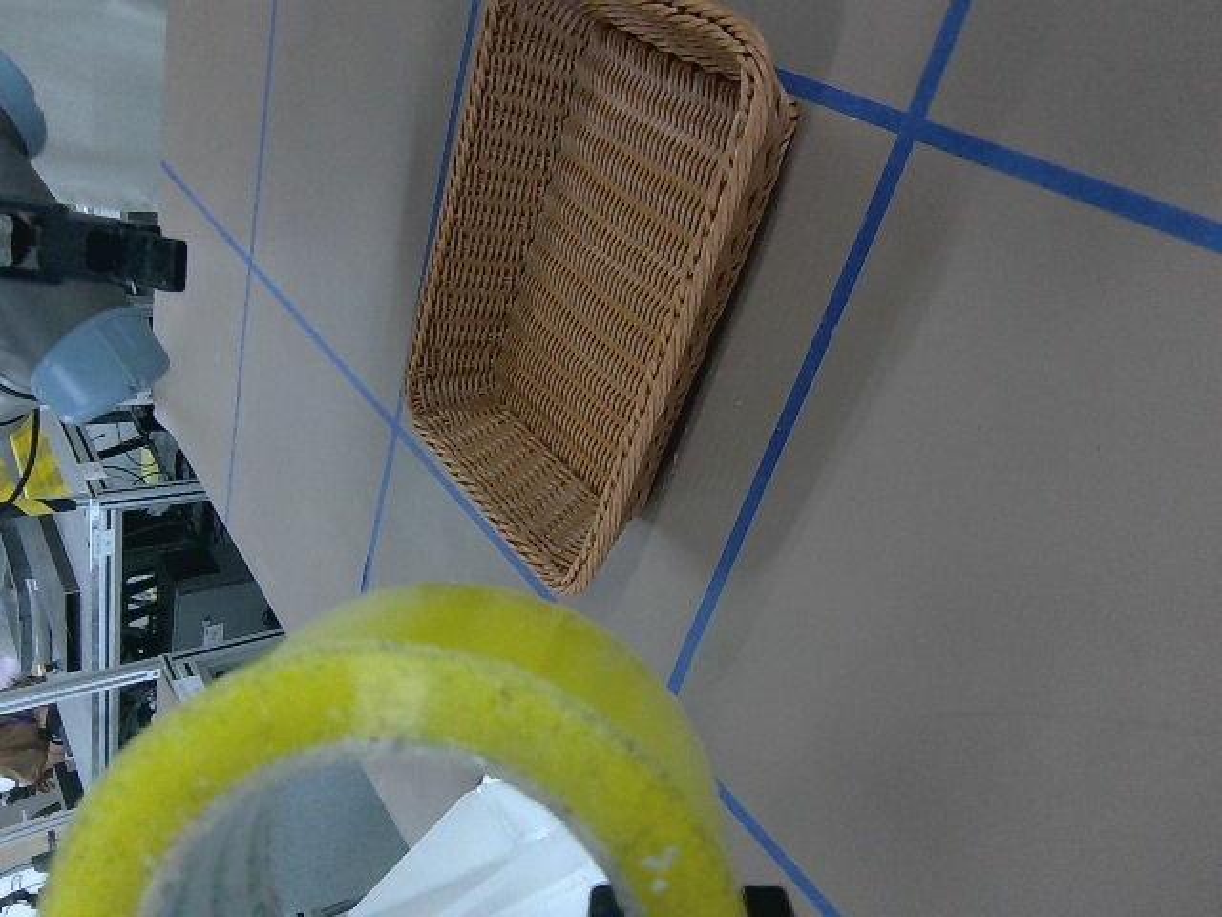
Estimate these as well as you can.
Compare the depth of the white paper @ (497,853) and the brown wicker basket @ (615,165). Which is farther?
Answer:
The white paper is the more distant one.
